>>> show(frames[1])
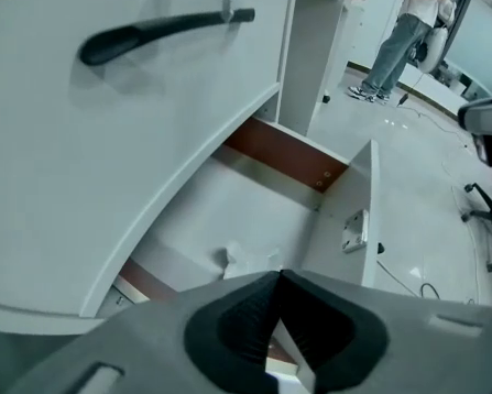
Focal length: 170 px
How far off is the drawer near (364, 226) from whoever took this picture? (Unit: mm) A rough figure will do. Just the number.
123
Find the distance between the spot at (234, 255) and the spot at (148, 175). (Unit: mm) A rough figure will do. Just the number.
176
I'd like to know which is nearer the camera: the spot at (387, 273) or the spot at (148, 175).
spot at (148, 175)
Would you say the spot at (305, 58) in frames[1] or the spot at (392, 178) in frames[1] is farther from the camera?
spot at (392, 178) in frames[1]
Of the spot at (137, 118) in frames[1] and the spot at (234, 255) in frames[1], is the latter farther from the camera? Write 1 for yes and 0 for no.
1
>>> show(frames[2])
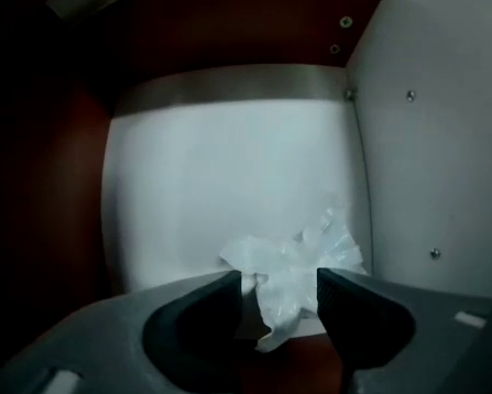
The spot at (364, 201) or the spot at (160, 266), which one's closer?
spot at (364, 201)
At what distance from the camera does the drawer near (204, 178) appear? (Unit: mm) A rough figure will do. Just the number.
156
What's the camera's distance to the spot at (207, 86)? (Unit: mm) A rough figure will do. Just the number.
158
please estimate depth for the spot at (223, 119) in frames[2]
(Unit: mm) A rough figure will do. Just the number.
155
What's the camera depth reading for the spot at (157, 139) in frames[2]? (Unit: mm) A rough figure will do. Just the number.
167
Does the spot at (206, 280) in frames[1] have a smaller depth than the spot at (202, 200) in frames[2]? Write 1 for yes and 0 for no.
0
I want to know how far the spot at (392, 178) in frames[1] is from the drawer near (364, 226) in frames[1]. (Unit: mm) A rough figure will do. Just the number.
849
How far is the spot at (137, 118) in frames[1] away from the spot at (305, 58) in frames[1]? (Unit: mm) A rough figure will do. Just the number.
713
